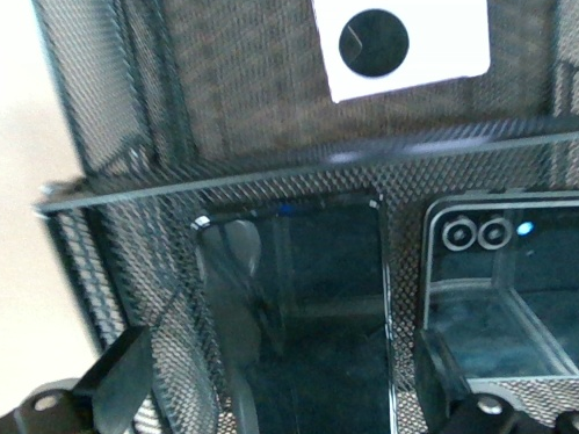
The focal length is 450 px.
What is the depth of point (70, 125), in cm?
16.1
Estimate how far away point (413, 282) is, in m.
0.18
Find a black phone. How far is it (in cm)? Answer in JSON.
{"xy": [295, 270], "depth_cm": 18.2}
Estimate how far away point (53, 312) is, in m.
0.34
